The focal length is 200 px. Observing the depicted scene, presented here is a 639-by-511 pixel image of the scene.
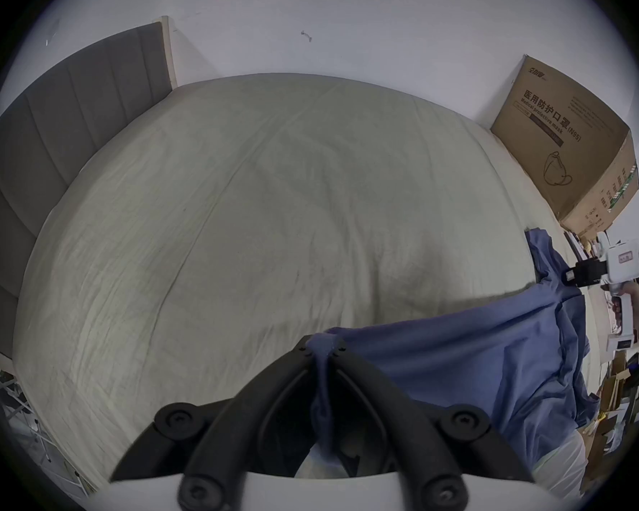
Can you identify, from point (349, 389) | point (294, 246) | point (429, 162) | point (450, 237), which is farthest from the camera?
point (429, 162)

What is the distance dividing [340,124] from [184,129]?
0.323m

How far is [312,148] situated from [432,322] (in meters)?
0.280

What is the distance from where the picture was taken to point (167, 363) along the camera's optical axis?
0.130m

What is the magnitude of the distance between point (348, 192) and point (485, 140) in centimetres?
71.3

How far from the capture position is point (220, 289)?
0.553ft

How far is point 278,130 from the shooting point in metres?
0.308

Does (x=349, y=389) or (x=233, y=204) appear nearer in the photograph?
(x=349, y=389)

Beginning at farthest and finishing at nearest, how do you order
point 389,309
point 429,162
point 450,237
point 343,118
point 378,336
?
point 343,118 → point 429,162 → point 450,237 → point 389,309 → point 378,336

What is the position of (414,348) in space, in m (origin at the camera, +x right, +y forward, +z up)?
(0.080, 0.149, -0.080)

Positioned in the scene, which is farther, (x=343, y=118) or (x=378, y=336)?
(x=343, y=118)

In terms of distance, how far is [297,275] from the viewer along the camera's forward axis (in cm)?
18.2

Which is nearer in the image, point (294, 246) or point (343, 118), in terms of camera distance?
point (294, 246)

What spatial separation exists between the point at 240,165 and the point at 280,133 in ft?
0.342

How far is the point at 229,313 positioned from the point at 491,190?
48.7cm

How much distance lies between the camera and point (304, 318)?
0.165 meters

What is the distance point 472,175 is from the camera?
0.320 metres

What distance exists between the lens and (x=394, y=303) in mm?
178

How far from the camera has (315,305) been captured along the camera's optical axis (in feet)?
0.560

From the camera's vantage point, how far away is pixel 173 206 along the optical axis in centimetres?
20.9

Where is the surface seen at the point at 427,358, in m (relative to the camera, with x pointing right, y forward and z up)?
(0.094, 0.149, -0.092)

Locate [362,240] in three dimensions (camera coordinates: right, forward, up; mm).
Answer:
(44, 208, 16)

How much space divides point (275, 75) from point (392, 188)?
0.706 meters
